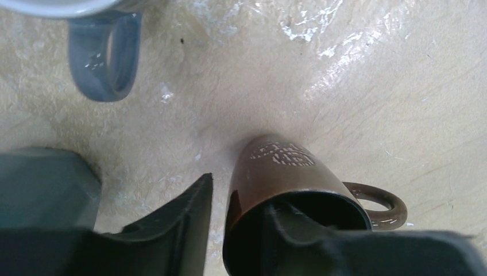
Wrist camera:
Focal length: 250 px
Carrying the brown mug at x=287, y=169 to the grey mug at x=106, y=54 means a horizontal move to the left in the frame.
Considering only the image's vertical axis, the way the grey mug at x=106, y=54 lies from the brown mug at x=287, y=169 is up.
